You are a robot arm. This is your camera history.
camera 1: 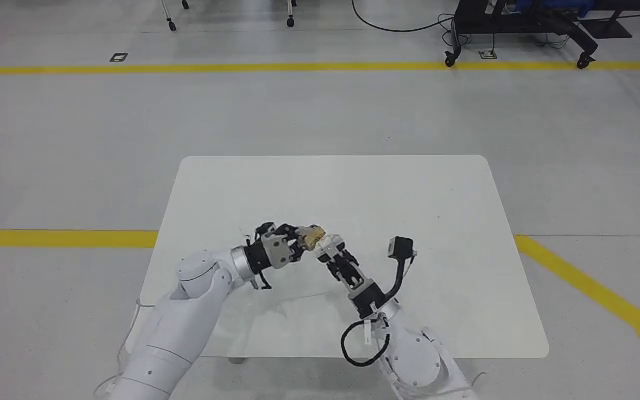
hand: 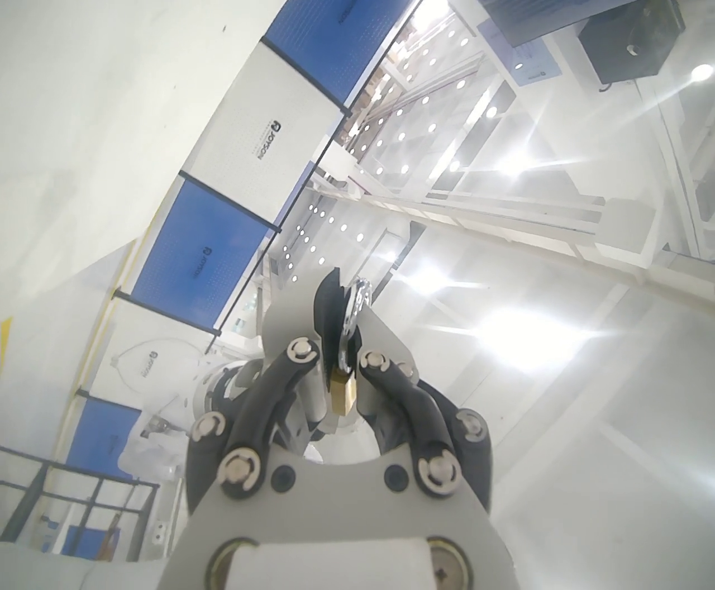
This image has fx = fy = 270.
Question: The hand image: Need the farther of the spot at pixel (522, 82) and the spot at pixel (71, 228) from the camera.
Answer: The spot at pixel (522, 82)

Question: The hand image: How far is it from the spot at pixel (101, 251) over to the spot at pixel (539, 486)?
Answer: 4.21 metres

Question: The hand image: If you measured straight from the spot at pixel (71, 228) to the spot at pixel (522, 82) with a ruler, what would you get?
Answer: 4.18 metres

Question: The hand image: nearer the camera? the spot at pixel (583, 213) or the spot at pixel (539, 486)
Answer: The spot at pixel (539, 486)

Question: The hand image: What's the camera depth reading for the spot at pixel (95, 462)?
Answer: 3.51 metres

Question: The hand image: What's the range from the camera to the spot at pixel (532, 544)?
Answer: 2.68 metres

